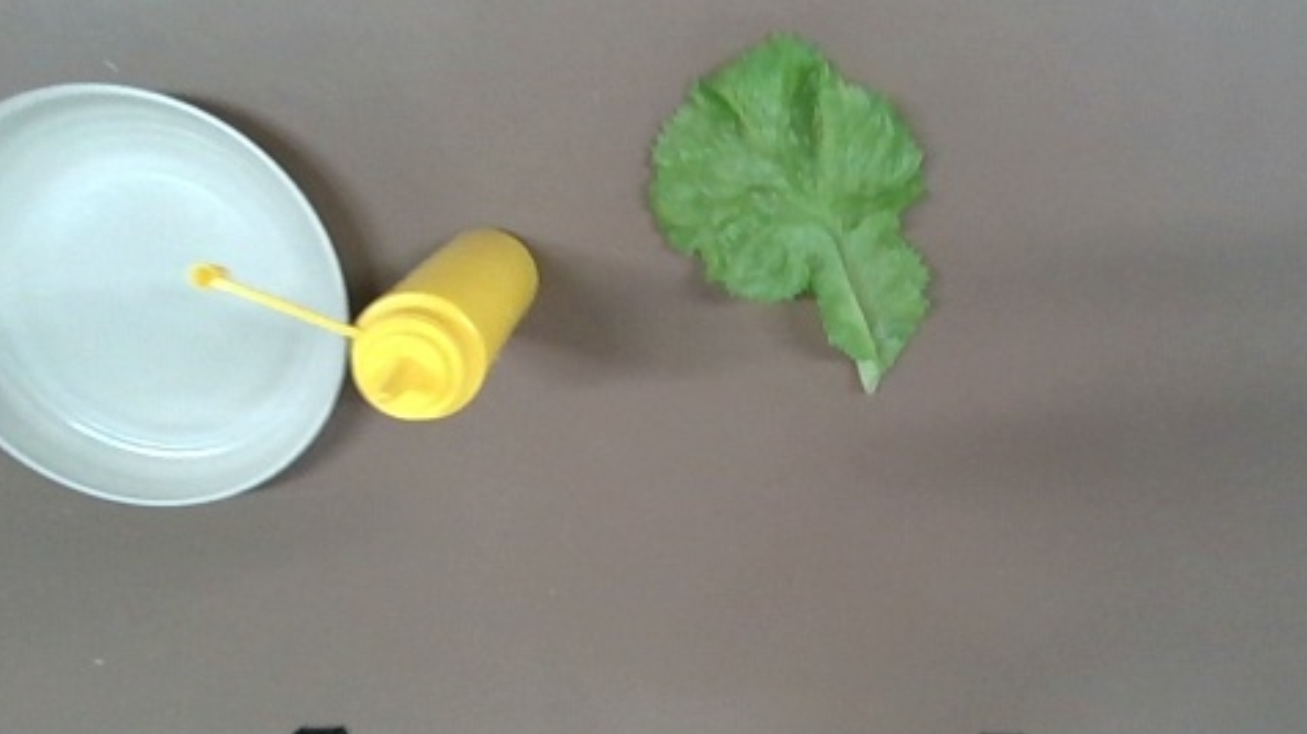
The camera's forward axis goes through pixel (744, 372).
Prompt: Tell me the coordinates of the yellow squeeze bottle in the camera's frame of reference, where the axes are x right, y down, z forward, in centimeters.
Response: (-10.8, -1.0, 36.4)

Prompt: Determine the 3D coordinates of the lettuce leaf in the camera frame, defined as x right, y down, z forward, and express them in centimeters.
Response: (1.7, -9.4, 48.0)

